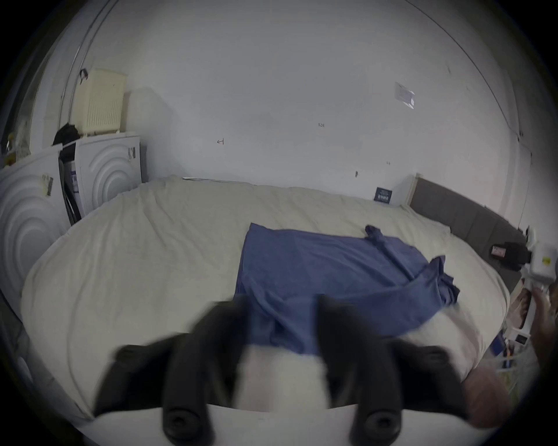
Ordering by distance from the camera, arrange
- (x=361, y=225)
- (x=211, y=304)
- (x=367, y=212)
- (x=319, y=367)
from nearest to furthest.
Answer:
(x=319, y=367)
(x=211, y=304)
(x=361, y=225)
(x=367, y=212)

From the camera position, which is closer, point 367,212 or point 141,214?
point 141,214

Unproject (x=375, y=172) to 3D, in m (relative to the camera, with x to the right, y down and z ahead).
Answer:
(0.741, -0.394, 1.108)

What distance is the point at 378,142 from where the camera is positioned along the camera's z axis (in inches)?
39.43

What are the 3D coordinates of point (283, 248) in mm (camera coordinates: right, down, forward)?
(11, 64, 413)

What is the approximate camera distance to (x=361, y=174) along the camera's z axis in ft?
3.65

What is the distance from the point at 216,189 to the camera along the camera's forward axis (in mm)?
799

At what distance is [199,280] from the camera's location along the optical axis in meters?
0.29

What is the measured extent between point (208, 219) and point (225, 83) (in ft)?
3.11

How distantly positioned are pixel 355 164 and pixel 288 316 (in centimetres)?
115.3

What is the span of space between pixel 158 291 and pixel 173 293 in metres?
0.03

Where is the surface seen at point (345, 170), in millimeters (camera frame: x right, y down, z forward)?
(482, -382, 1098)

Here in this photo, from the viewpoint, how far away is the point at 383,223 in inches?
28.22

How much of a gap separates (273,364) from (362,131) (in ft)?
4.30

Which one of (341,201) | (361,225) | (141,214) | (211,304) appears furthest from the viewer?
(341,201)

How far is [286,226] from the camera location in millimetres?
540

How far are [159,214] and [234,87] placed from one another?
0.92 metres

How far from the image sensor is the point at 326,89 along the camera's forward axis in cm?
83.6

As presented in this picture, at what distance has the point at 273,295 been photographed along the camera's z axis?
278 millimetres

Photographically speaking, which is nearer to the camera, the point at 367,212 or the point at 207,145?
the point at 367,212

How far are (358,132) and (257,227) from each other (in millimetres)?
1030

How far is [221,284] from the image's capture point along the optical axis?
0.29 m

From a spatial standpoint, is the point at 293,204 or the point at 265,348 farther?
the point at 293,204
